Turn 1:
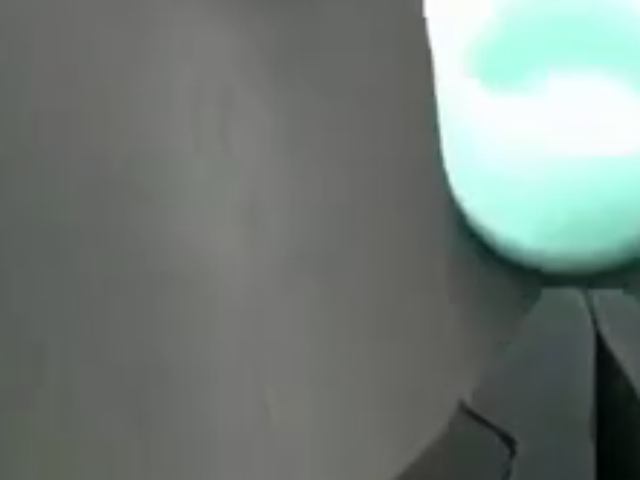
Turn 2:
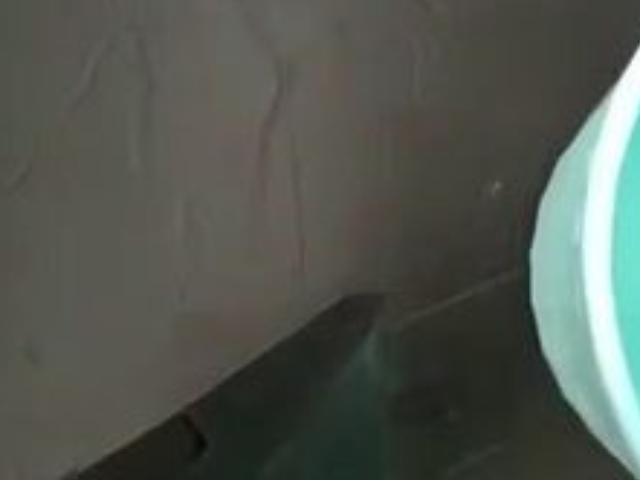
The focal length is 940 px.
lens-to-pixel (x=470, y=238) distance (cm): 19
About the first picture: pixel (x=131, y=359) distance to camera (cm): 31
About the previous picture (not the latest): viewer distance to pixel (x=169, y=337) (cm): 32
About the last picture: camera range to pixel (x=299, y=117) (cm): 20
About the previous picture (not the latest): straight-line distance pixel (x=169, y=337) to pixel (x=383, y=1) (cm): 15
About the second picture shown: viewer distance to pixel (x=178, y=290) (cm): 20
